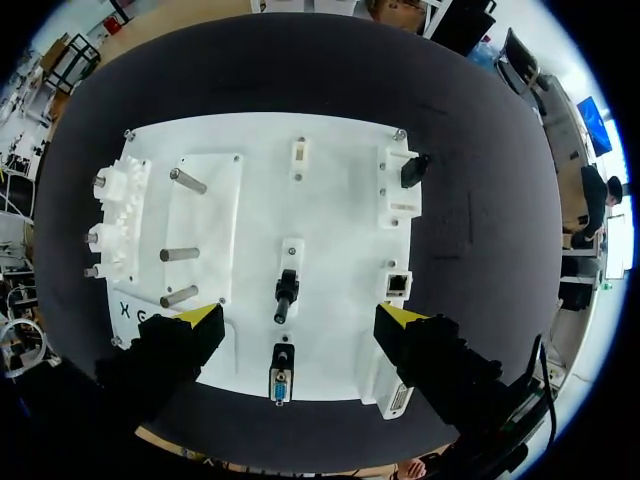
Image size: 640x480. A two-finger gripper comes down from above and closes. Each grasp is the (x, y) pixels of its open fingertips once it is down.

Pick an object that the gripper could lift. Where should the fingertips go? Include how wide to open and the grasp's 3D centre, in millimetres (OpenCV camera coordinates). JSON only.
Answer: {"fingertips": [[375, 311], [401, 253]], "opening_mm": 49, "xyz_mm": [62, 38, 152]}

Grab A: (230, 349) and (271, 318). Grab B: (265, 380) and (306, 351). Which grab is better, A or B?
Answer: B

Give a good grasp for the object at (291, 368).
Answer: [[257, 364], [308, 370]]

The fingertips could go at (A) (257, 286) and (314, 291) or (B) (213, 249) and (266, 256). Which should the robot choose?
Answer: A

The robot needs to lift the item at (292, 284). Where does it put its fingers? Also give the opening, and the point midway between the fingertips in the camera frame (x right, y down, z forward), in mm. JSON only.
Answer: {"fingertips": [[257, 287], [314, 291]], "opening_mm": 32, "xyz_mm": [-13, 31, 115]}

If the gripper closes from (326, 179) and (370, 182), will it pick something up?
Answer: No

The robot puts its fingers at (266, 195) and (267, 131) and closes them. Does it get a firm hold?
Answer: No

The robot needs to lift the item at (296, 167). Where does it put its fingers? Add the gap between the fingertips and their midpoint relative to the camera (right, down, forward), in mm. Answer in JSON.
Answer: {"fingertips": [[276, 159], [321, 159]], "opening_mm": 34, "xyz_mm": [-7, -57, 155]}

